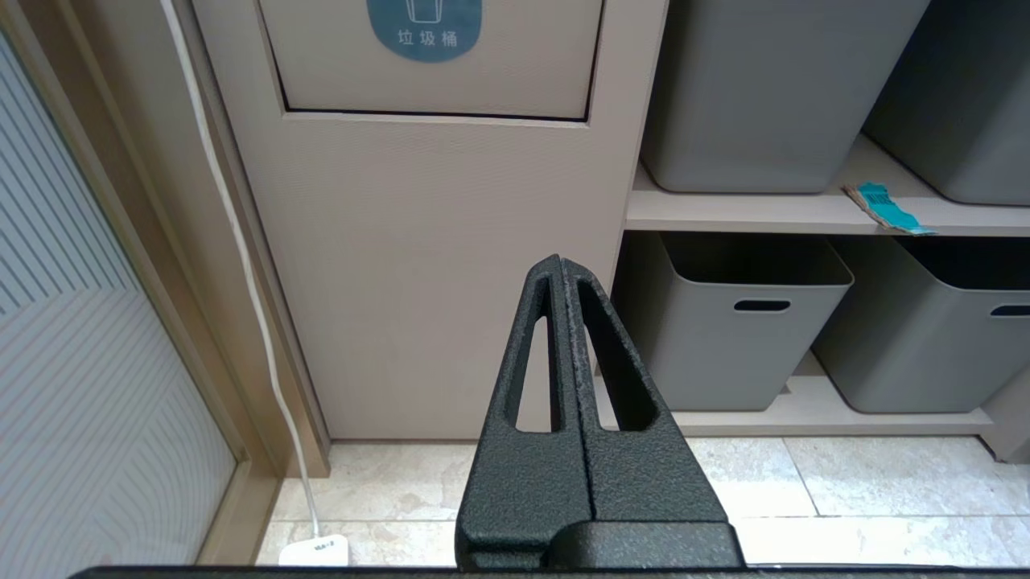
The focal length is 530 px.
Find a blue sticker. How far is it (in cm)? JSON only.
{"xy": [427, 29], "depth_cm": 47.8}
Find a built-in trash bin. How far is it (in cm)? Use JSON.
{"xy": [727, 296], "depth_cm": 72.1}
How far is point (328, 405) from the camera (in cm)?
83.0
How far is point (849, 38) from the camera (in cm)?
53.5
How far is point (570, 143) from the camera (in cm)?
54.2
